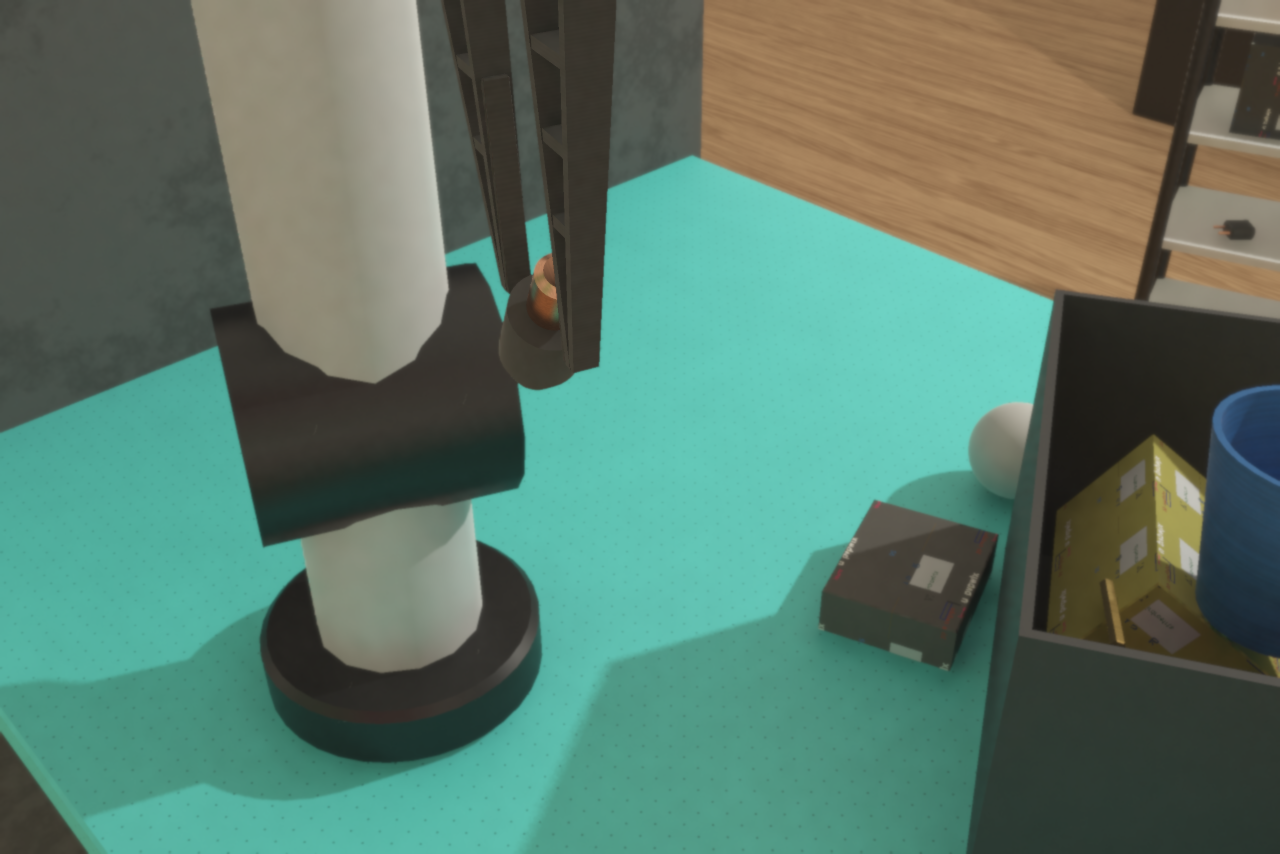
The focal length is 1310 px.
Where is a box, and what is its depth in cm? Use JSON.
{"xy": [909, 584], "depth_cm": 69.3}
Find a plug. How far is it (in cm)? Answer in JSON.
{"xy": [534, 331], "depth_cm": 23.3}
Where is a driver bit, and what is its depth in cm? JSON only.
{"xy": [1111, 613], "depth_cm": 54.4}
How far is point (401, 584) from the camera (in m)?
0.606
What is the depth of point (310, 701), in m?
0.622
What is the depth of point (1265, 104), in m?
1.704
